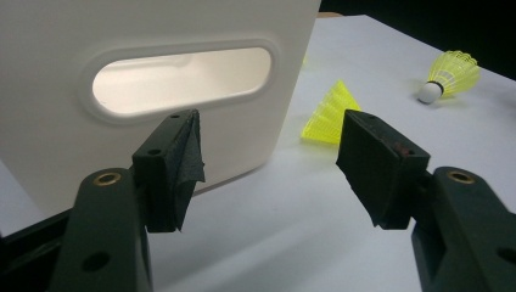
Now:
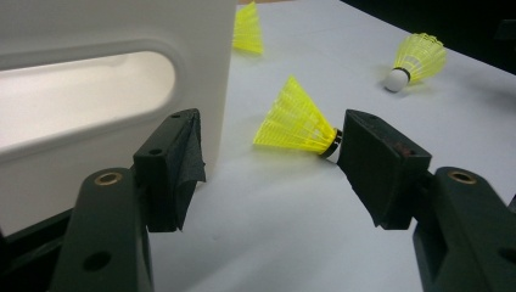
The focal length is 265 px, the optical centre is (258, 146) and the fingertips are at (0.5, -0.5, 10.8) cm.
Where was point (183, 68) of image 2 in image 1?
[277, 63]
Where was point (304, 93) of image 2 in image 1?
[350, 95]
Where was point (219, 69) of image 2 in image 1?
[297, 67]
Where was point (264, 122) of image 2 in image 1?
[310, 120]
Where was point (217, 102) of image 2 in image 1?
[289, 94]
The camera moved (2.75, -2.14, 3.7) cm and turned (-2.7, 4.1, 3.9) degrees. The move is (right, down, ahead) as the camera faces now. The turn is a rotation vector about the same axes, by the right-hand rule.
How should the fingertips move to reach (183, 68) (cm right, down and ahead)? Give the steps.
Match in image 1: (277, 63)
Lens distortion: small
Without the rotation = (277, 63) rotated by (2.7, -4.1, -3.9) degrees = (252, 49)
Disparity in x = 252 − 183 = 69 px
Pixels from centre = 252 − 258 = -6 px
Depth = (focal length × move right − pixels from centre × move ahead) ÷ disparity = (265 × 2.75 − (-6) × 3.7) ÷ 69 = (728.75 − (-22.2)) ÷ 69 = 750.95 ÷ 69 = 10.9 cm
Right of the camera = (x − centre x) × depth ÷ focal length = (183 − 258) × 10.9 ÷ 265 = -3.1 cm
Down from the camera = (y − centre y) × depth ÷ focal length = (68 − 146) × 10.9 ÷ 265 = -3.2 cm
From the fingertips = (right, down, depth) − fingertips = (-3.1, -3.2, 10.9) − (0.5, -0.5, 10.8) = (-3.6, -2.7, 0.1) cm
Would closing now pinch that exact spot? no
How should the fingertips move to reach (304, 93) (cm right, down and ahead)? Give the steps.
Match in image 1: (350, 95)
Lens distortion: small
Without the rotation = (350, 95) rotated by (2.7, -4.1, -3.9) degrees = (326, 78)
Disparity in x = 326 − 304 = 22 px
Pixels from centre = 326 − 258 = 68 px
Depth = (focal length × move right − pixels from centre × move ahead) ÷ disparity = (265 × 2.75 − 68 × 3.7) ÷ 22 = (728.75 − 251.6) ÷ 22 = 477.15 ÷ 22 = 21.7 cm
Right of the camera = (x − centre x) × depth ÷ focal length = (304 − 258) × 21.7 ÷ 265 = 3.8 cm
Down from the camera = (y − centre y) × depth ÷ focal length = (93 − 146) × 21.7 ÷ 265 = -4.3 cm
From the fingertips = (right, down, depth) − fingertips = (3.8, -4.3, 21.7) − (0.5, -0.5, 10.8) = (3.3, -3.8, 10.9) cm
Would closing now pinch that exact spot? no
